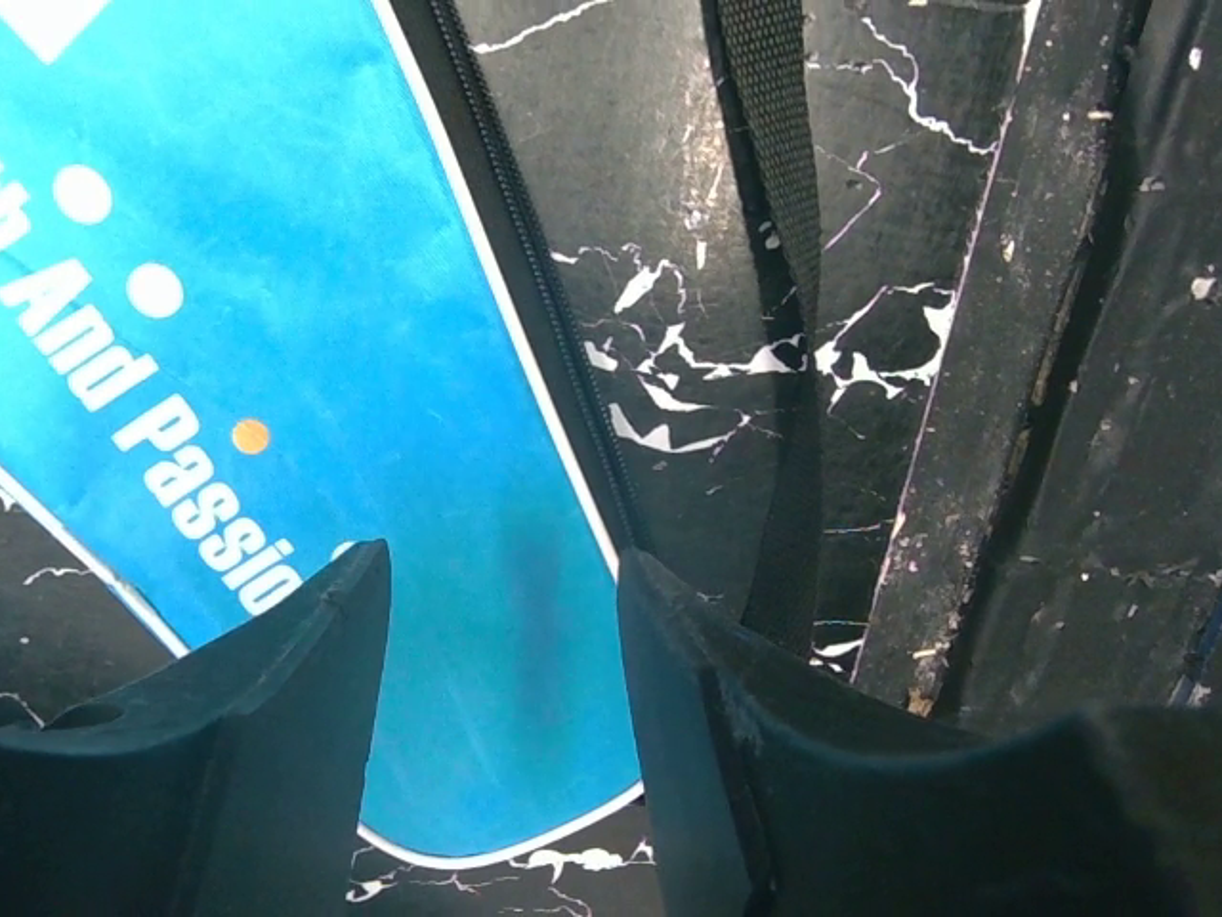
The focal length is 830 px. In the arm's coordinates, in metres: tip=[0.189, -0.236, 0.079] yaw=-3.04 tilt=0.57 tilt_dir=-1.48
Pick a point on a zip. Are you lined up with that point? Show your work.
Zip: at (501, 161)
Where the gripper would land: (501, 484)
Offset right in the picture ≈ 0.000 m
Offset up in the picture ≈ 0.070 m
Picture right, in the arm's axes = (cos(yaw), sin(yaw)) = (cos(-3.04), sin(-3.04)) = (-0.995, -0.101)
Picture up, in the arm's axes = (-sin(yaw), cos(yaw)) = (0.101, -0.995)
Move = offset right × picture right + offset up × picture up = 0.000 × (-0.995, -0.101) + 0.070 × (0.101, -0.995) = (0.007, -0.070) m
Goal = tip + move = (0.189, -0.236) + (0.007, -0.070) = (0.196, -0.306) m
Distance to move = √(0.007² + (-0.070)²) = 0.070 m
Lined up (within 0.02 m)? 0.070 ≥ 0.02, so no
